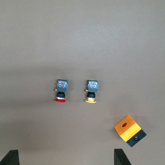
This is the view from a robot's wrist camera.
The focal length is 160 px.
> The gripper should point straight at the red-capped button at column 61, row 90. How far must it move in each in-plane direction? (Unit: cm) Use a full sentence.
In the wrist camera view, aligning the jaws with the red-capped button at column 61, row 90 takes a move of 3.9 centimeters left and 2.2 centimeters up.
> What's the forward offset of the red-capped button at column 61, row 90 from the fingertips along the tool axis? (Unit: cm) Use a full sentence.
Projected onto the approach axis, the distance from the fingertips to the red-capped button at column 61, row 90 comes to 39.4 centimeters.
